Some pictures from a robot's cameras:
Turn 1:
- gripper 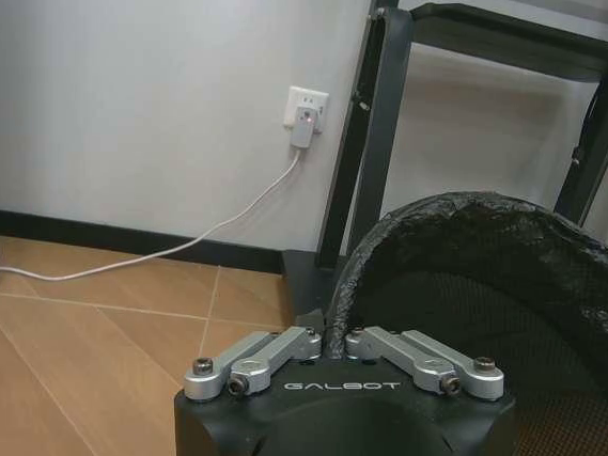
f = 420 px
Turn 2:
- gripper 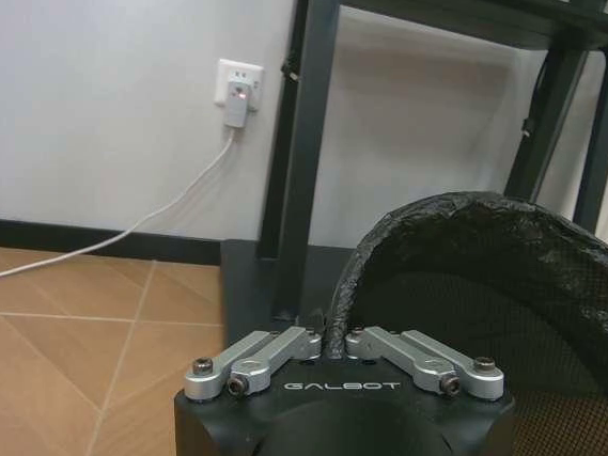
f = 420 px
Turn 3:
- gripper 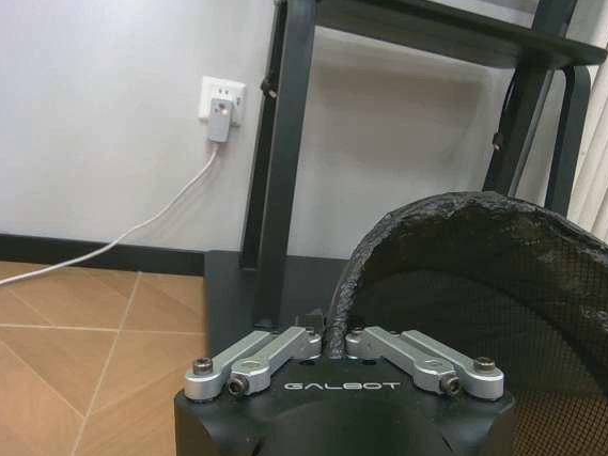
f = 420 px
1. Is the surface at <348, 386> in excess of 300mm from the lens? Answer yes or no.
no
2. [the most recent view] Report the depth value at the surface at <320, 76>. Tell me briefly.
I'd say 865mm.
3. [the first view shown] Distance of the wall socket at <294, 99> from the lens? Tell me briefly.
Its depth is about 883mm.
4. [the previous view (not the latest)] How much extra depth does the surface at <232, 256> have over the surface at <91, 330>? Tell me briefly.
About 129mm.
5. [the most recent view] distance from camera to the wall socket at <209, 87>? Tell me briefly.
It's 829mm away.
